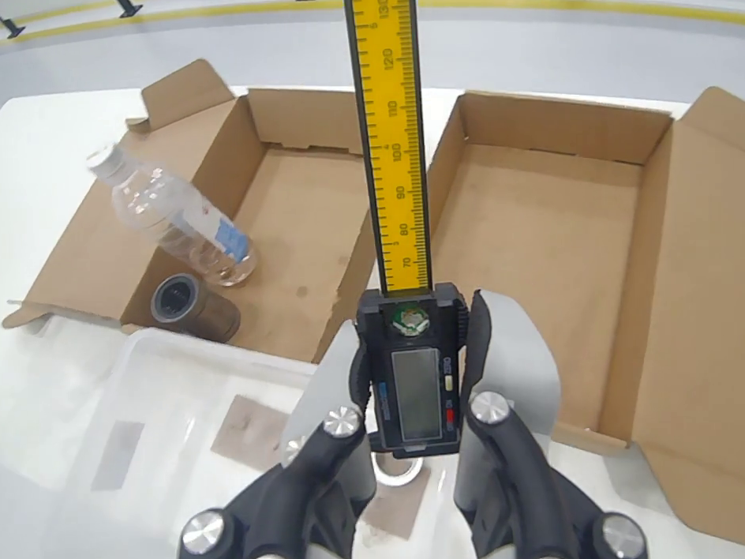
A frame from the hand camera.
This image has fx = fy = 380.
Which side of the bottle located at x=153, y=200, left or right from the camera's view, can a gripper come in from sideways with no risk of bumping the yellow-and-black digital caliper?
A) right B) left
B
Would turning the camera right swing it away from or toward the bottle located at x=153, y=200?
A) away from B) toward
A
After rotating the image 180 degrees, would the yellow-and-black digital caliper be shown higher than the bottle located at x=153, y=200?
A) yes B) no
A
